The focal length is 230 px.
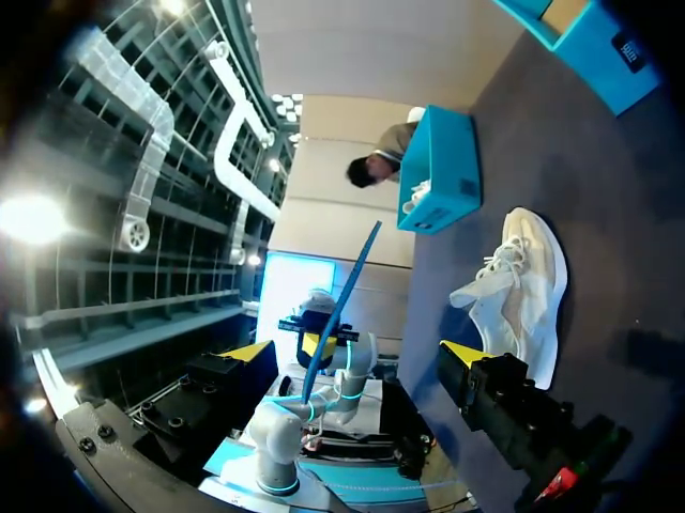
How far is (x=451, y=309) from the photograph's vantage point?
0.590 metres

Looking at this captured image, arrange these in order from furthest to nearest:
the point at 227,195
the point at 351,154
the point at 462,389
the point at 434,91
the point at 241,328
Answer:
the point at 241,328 > the point at 227,195 > the point at 351,154 > the point at 434,91 > the point at 462,389

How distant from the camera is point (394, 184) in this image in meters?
2.443

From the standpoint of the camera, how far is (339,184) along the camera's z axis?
7.929ft

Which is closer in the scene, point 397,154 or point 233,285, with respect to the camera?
point 397,154

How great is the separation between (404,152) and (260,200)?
5.773 m

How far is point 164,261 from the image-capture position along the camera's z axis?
12.524ft

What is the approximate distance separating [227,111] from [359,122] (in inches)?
177.28

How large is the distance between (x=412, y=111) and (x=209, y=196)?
5.644 metres

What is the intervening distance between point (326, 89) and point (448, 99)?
0.867m

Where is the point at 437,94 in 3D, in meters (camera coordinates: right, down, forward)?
(0.536, -1.137, 1.135)

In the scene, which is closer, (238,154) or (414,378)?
(414,378)

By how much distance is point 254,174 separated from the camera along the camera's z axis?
6087 mm

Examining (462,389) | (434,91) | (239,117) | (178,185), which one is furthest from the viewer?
(239,117)

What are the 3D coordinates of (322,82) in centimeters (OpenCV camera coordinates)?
(-24.4, -126.1, 119.0)

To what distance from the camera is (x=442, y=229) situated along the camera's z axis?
728 mm

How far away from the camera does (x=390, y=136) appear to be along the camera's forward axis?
1225 millimetres

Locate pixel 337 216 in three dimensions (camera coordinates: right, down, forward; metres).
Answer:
(-0.210, -0.492, 2.338)

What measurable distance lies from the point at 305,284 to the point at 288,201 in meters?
0.995

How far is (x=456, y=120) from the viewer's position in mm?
505

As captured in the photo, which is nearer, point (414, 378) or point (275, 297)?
point (414, 378)

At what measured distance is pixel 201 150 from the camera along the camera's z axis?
156.30 inches

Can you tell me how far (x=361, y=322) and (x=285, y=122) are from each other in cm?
625.0
